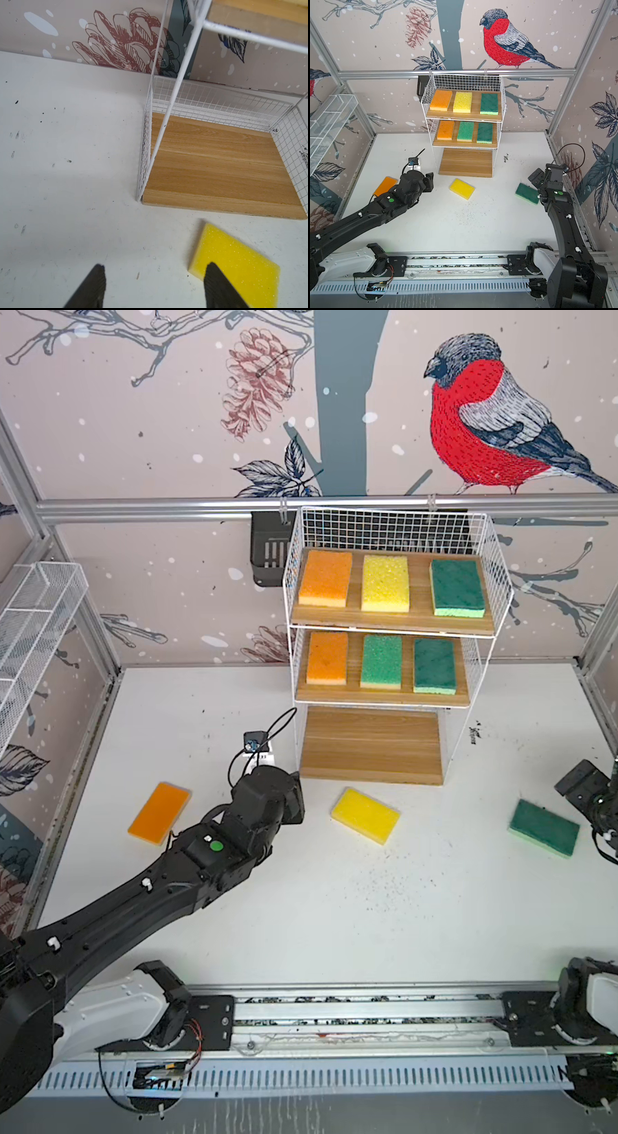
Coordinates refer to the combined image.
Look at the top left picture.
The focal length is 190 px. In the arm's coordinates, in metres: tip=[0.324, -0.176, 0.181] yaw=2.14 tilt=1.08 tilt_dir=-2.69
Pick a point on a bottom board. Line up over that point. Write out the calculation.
Bottom board: at (221, 168)
Spot straight below the gripper: (122, 291)
Gap right in the picture ≈ 0.162 m
Gap up in the picture ≈ 0.177 m
Picture right, in the arm's axes = (cos(yaw), sin(yaw)) = (cos(2.14), sin(2.14)) = (-0.539, 0.842)
Picture up, in the arm's axes = (-sin(yaw), cos(yaw)) = (-0.842, -0.539)
Move = gap right × picture right + gap up × picture up = 0.162 × (-0.539, 0.842) + 0.177 × (-0.842, -0.539) = (-0.236, 0.041) m
Target = tip + move = (0.324, -0.176) + (-0.236, 0.041) = (0.088, -0.135) m
Length of the move = √((-0.236)² + 0.041²) = 0.240 m
Lined up before moving (within 0.02 m)? 0.240 ≥ 0.02, so no
